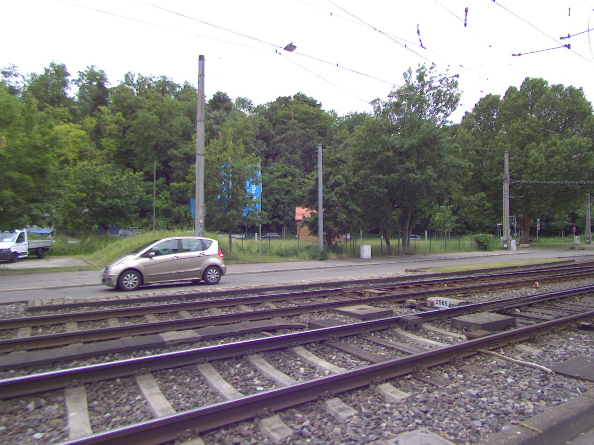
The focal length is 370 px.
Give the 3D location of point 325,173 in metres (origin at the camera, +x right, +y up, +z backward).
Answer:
(2.11, 3.53, -27.68)

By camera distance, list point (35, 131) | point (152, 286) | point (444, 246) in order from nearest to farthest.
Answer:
point (152, 286), point (35, 131), point (444, 246)

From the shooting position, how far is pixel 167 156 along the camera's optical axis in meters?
66.5

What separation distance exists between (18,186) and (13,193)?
85 centimetres

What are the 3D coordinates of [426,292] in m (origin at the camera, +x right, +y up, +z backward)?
(3.18, -1.66, -9.21)

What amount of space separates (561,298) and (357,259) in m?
14.2

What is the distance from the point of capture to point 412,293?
910 centimetres

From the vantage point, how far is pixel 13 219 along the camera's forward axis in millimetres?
14452

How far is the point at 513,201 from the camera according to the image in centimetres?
5562

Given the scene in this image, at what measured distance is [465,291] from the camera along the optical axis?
979 centimetres

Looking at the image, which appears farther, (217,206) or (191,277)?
(217,206)

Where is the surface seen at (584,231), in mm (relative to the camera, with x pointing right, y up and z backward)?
(47449, -1486, -62981)

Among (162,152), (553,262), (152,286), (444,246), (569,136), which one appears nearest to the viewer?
(152,286)

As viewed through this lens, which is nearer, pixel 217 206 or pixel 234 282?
pixel 234 282

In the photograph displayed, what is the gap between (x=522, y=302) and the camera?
315 inches

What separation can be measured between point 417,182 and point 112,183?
2719cm

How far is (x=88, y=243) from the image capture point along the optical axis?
32.3 meters

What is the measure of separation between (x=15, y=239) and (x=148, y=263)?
2112 cm

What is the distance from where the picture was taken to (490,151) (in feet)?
169

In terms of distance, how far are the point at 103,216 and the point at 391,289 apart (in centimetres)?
3247

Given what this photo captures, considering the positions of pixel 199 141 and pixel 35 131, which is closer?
pixel 35 131

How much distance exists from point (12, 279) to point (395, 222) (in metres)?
25.3

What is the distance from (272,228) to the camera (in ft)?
214
